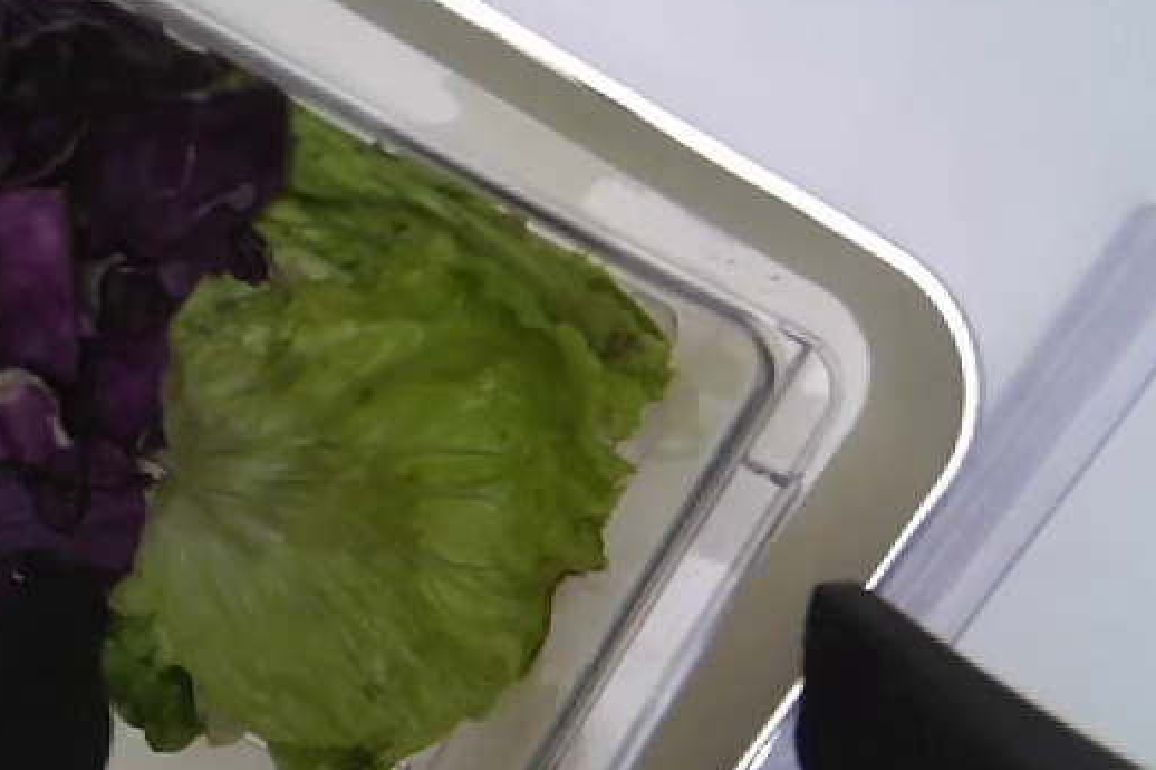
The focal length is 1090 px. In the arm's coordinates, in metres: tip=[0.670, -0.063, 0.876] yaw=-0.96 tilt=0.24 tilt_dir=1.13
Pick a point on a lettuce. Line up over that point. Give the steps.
Lettuce: pixel (384, 512)
Spot straight below the gripper: (497, 488)
Offset right in the image ~ -0.018 m
Offset up in the image ~ -0.003 m
Image right, in the arm's axes = (cos(yaw), sin(yaw)) = (cos(-0.96), sin(-0.96)) = (0.574, -0.819)
Image up, in the arm's axes = (-sin(yaw), cos(yaw)) = (0.819, 0.574)
Move = offset right * image right + offset up * image up = -0.018 * (0.574, -0.819) + (-0.003) * (0.819, 0.574) = (-0.013, 0.013) m
New position = tip + move = (0.670, -0.063) + (-0.013, 0.013) = (0.657, -0.050) m
Length of the move = sqrt((-0.013)**2 + 0.013**2) = 0.018 m
Lined up to begin with (within 0.02 m)? 0.018 < 0.02, so yes
